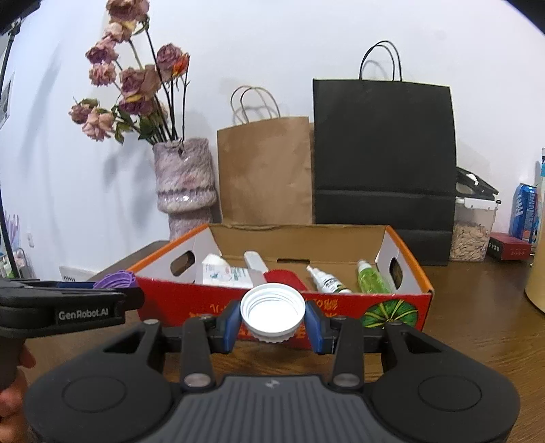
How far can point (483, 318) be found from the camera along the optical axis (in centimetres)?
23.6

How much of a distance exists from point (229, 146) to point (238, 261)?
24.6cm

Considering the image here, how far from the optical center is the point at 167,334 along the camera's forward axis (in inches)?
3.46

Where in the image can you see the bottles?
[372,278]

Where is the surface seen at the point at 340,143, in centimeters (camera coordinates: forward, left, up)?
(39.2, -11.4, 17.3)

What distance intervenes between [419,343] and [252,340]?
20.8cm

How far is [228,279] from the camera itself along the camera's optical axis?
11.17 inches

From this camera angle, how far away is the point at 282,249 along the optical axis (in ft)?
1.50

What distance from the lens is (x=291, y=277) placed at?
0.33 meters

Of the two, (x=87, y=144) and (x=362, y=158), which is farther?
(x=87, y=144)

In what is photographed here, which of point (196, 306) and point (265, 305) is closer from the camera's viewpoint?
point (265, 305)

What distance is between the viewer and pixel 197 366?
62 millimetres

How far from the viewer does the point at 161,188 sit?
479 millimetres

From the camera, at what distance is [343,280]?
37.7 centimetres

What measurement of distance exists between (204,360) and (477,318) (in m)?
0.34

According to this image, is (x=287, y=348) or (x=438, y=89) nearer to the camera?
(x=287, y=348)

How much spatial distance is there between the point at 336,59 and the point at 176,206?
46.4 centimetres

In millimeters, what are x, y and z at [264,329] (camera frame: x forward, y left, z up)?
(128, 5, -44)

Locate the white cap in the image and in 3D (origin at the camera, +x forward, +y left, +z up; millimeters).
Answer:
(273, 311), at (142, 0, -37)
